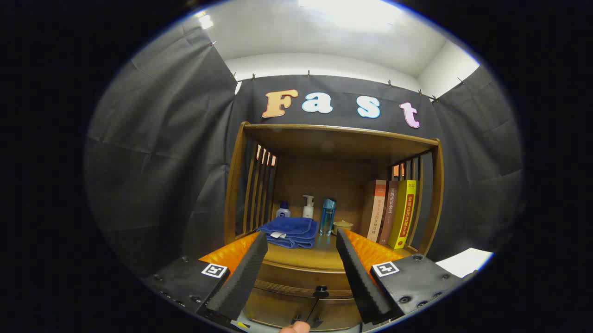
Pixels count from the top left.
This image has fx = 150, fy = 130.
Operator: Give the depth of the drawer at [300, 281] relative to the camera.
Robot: 28.6 cm
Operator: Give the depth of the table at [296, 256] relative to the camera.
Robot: 36.1 cm
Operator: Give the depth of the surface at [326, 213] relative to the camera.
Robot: 60.0 cm
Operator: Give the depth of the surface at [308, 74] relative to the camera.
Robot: 113.1 cm
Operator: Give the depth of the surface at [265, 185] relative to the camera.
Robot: 60.1 cm
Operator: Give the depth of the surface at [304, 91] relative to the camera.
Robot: 109.1 cm
